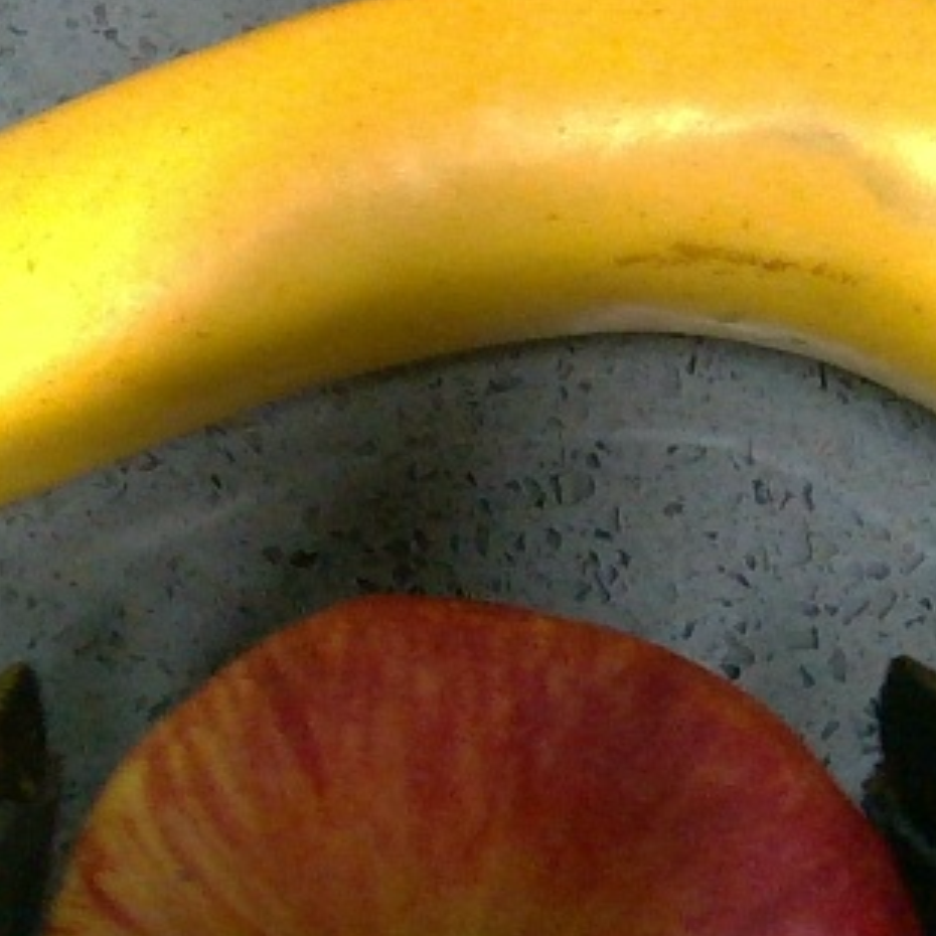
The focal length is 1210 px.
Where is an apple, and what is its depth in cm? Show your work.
Location: (484, 892)
Edge pixels: (70, 865), (892, 865)
Span in the image = 892 - 70 = 822 px
Actual span: about 5.2 cm
Distance = focal length * actual span / span in the image = 1210 * 5.2 / 822 = 7.7 cm
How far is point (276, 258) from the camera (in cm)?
12.1
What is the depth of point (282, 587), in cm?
14.7
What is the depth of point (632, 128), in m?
0.12
